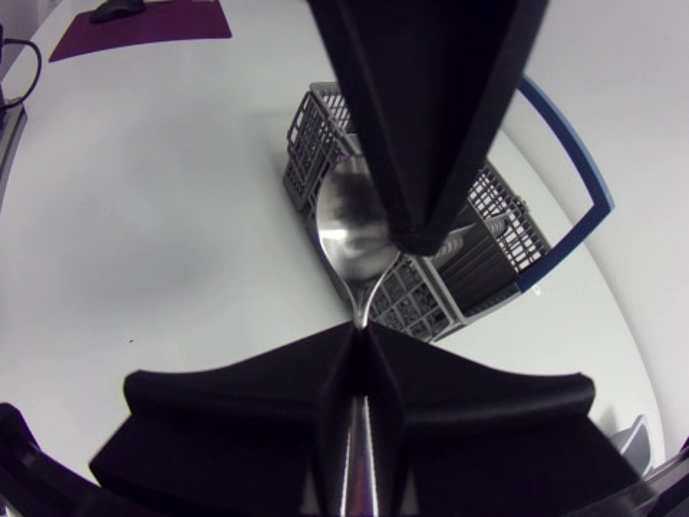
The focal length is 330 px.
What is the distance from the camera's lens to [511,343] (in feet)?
1.099

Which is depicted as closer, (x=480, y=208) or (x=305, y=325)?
(x=305, y=325)

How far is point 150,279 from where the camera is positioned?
0.236 meters

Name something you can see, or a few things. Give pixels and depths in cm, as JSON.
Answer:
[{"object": "shiny steel spoon", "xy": [353, 229], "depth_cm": 10.3}]

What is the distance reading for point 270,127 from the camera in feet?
1.219

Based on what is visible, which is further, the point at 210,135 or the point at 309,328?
the point at 210,135

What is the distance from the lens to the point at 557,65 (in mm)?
480

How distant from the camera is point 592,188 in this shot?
0.480ft

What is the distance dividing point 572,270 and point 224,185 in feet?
1.774

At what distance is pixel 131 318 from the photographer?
215 millimetres

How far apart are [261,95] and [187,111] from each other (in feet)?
0.358

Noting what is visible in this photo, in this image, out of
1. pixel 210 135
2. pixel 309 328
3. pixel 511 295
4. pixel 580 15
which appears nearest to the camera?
pixel 511 295

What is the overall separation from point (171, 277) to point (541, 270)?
279mm

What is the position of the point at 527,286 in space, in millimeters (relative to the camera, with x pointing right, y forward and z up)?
(125, 199, -21)

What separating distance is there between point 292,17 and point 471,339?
72.7 cm

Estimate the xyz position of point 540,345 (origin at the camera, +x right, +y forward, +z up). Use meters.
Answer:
(0.245, 0.349, -0.113)

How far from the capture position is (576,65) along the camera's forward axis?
443 millimetres

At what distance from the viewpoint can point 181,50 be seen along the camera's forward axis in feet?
1.305
